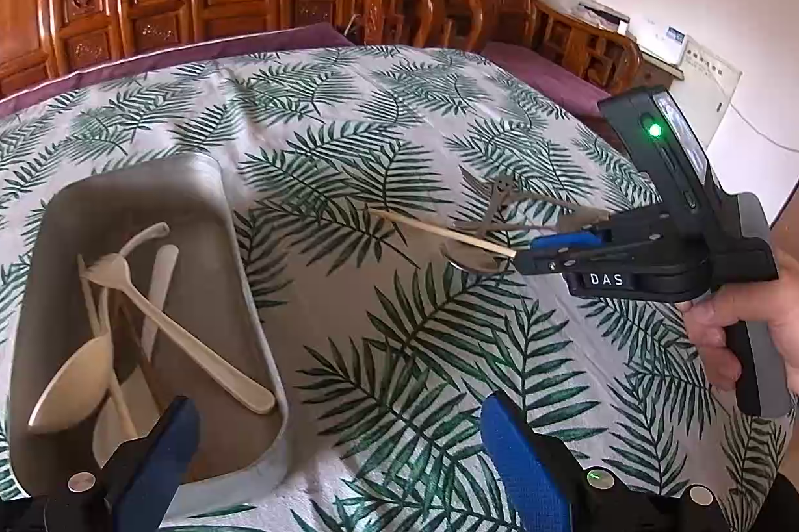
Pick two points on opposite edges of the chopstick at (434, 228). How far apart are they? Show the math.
True size ≈ 11.5 cm
Opposite edges: (368, 208), (515, 254)
Apparent size = √((515 − 368)² + (254 − 208)²) = 154 px
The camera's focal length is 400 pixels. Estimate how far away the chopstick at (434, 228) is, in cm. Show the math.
Distance from the camera = focal length × true size ÷ apparent size = 400 × 11.5 ÷ 154 = 29.9 cm
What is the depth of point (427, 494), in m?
0.169
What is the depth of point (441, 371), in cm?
21.3
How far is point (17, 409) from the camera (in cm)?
12.3
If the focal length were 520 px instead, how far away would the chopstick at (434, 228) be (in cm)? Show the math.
Distance from the camera = focal length × true size ÷ apparent size = 520 × 11.5 ÷ 154 = 38.8 cm
